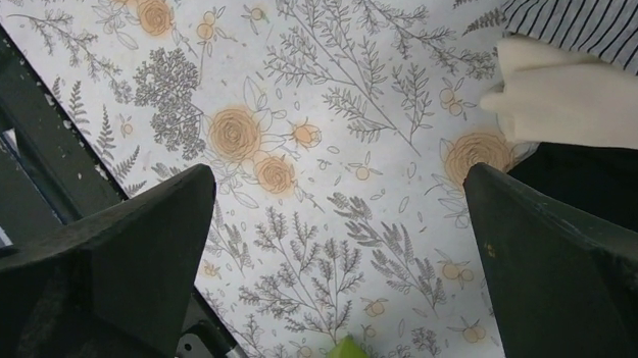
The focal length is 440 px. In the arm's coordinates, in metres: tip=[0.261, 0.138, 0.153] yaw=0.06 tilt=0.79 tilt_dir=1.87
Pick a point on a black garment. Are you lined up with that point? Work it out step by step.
Black garment: at (636, 189)
Spot straight below the gripper: (394, 119)
Error right in the picture: about 0.127 m
Error up in the picture: about -0.026 m
Picture right, in the arm's axes = (cos(yaw), sin(yaw)) = (cos(0.06), sin(0.06)) = (0.998, 0.060)
Picture up, in the arm's axes = (-sin(yaw), cos(yaw)) = (-0.060, 0.998)
Move = error right * picture right + error up * picture up = 0.127 * (0.998, 0.060) + (-0.026) * (-0.060, 0.998) = (0.128, -0.018) m
New position = tip + move = (0.261, 0.138) + (0.128, -0.018) = (0.389, 0.120) m
Length of the move = sqrt(0.128^2 + (-0.018)^2) = 0.129 m
Lined up (within 0.02 m)? 0.129 >= 0.02, so no
